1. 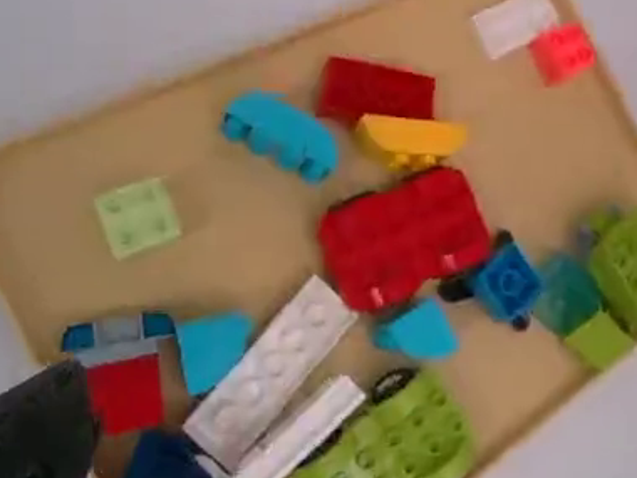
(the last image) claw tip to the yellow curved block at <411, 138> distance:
10.7in.
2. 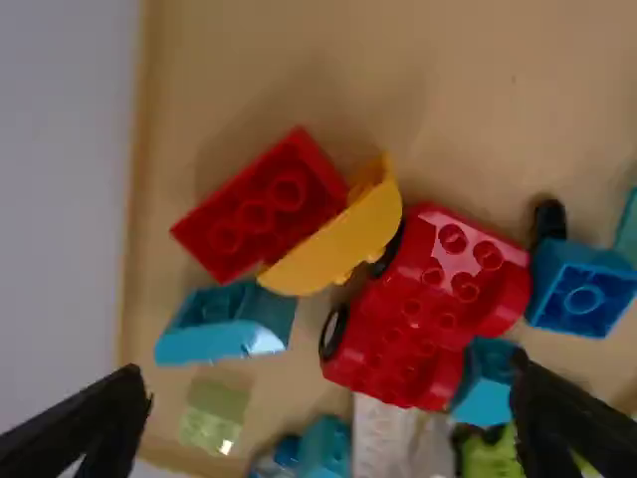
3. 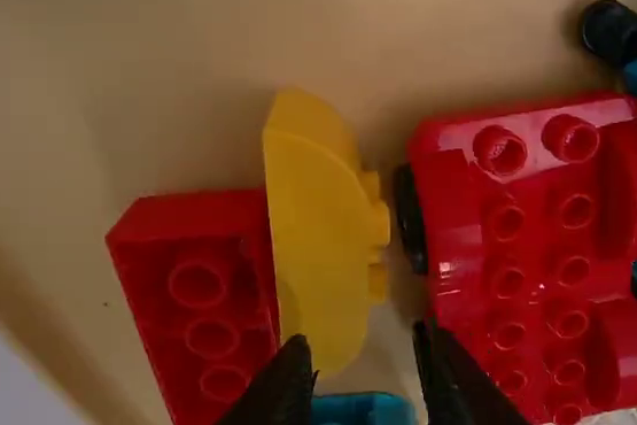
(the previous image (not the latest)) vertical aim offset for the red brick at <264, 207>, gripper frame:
0.8in up.
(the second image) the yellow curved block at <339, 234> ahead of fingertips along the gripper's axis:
2.2in.
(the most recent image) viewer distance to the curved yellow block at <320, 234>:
3.6in.
